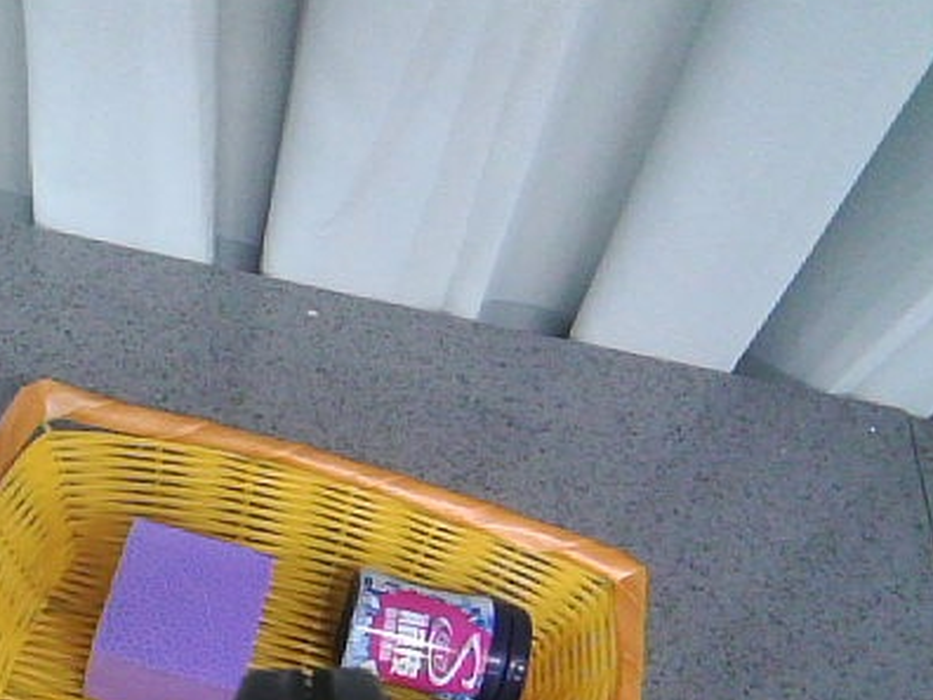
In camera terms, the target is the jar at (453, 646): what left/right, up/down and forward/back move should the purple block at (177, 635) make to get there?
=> 0.11 m right / 0.01 m down / 0.04 m forward
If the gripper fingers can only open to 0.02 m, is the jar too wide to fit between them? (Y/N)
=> Y
